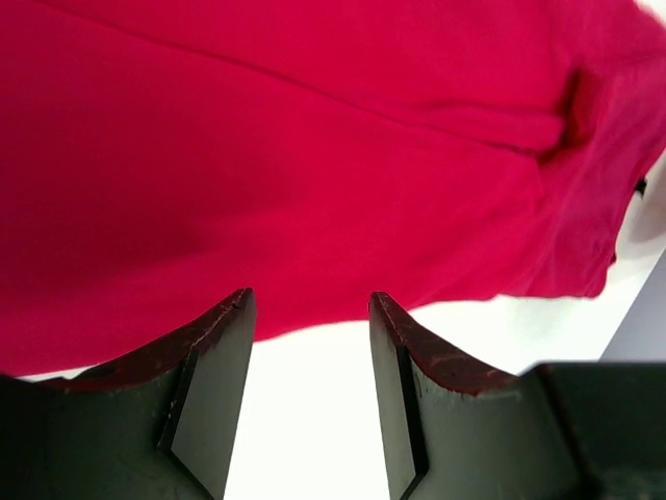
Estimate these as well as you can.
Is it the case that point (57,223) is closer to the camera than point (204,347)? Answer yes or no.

No

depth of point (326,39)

15.6 centimeters, roughly.

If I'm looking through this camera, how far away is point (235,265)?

Depth: 18.5 centimeters.

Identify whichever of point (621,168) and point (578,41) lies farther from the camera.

Point (621,168) is further.

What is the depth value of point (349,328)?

About 25.2 centimeters.

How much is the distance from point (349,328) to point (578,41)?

Looks like 21.9 centimeters.

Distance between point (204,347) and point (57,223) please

About 8.3 centimeters, straight-line.

